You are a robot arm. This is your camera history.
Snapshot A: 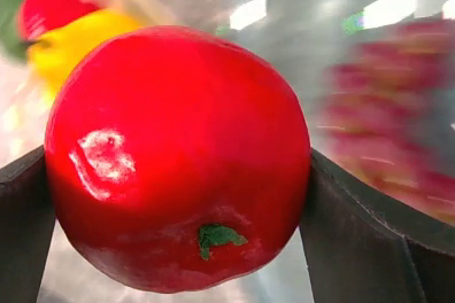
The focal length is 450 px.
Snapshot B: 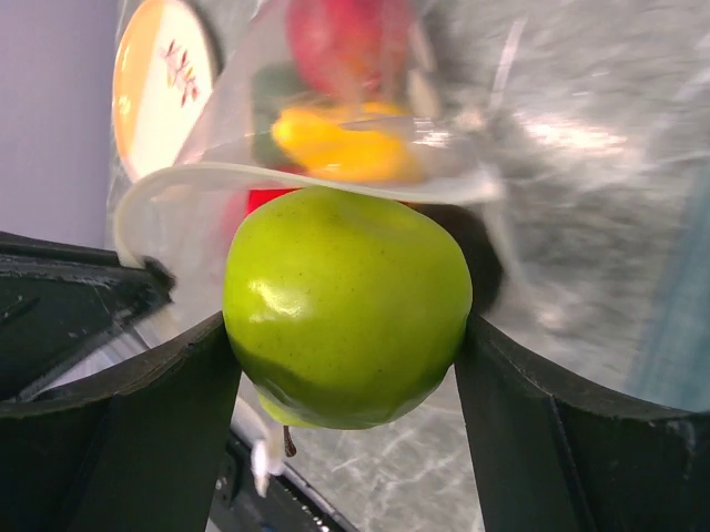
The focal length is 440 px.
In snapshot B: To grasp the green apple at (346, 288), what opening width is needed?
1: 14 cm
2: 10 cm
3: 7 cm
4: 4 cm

3: 7 cm

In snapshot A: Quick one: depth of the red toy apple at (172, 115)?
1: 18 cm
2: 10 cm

2: 10 cm

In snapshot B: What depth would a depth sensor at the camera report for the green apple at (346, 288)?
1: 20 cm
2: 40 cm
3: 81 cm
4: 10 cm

4: 10 cm

